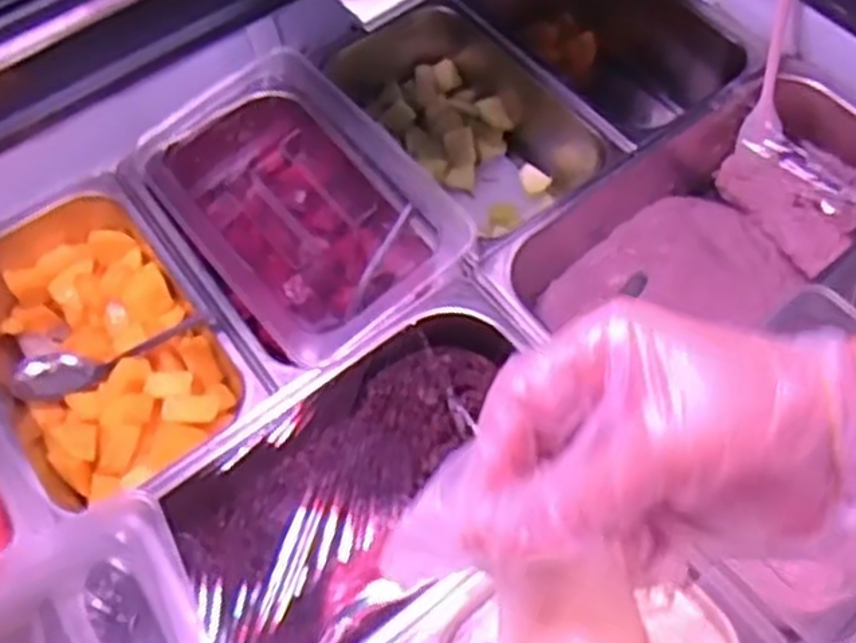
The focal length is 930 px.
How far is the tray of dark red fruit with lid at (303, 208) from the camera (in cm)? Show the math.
Edges: (216, 84), (402, 307)
True span ≈ 22.3 cm
Apparent span = √((402 - 216)² + (307 - 84)²) = 290 px
Depth = focal length · true span / apparent span = 930 · 22.3 / 290 = 71.5 cm
